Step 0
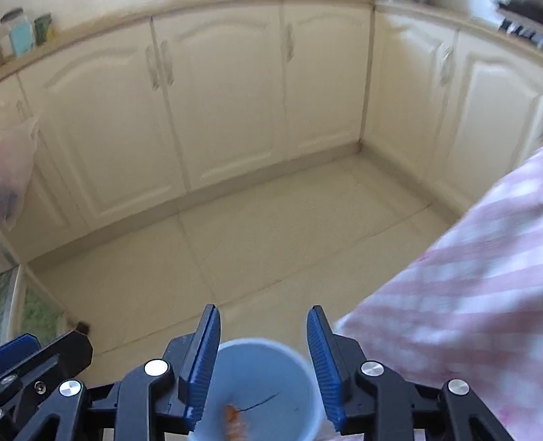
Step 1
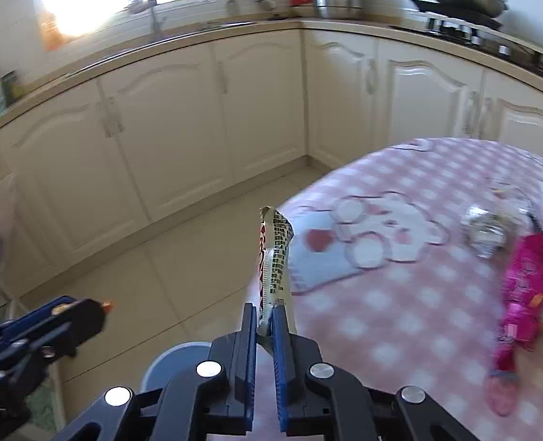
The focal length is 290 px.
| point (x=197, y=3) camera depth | 1293 mm |
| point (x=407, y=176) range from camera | 252 mm |
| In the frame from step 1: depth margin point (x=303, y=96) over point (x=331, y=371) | 1257 mm |
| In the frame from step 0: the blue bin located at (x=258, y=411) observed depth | 607 mm |
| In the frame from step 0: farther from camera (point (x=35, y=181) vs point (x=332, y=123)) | point (x=332, y=123) |
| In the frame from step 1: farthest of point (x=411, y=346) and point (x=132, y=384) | point (x=132, y=384) |
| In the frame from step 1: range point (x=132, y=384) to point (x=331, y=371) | 967 mm |
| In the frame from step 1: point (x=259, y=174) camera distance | 1443 mm |
